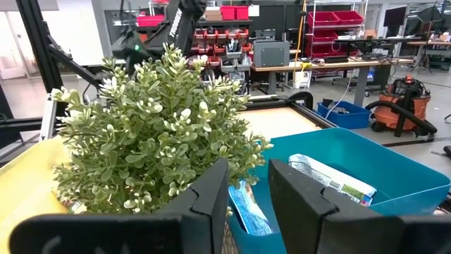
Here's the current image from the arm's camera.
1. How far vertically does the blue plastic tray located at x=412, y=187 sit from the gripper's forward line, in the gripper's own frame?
down 4.8 inches
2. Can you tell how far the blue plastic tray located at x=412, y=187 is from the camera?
11.7 inches
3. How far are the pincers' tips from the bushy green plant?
3.3 inches
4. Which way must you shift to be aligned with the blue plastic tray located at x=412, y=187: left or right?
right
